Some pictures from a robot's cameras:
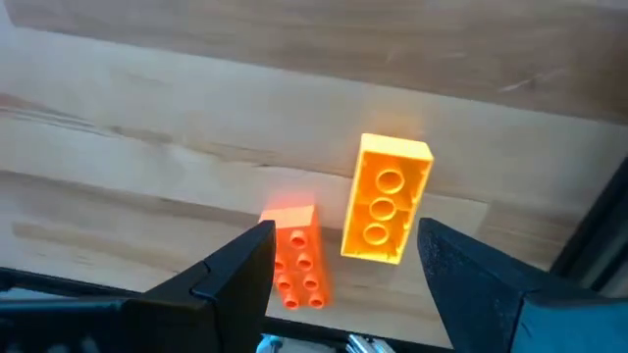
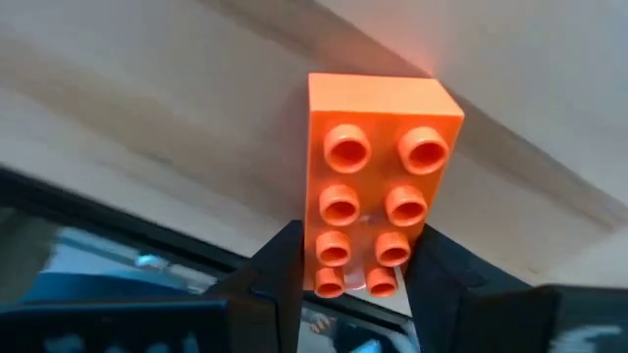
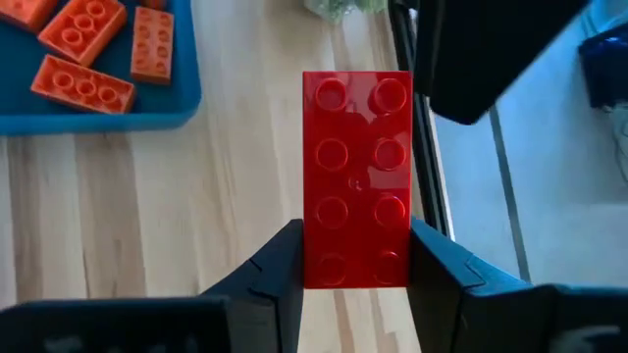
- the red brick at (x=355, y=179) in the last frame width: 1.2 inches
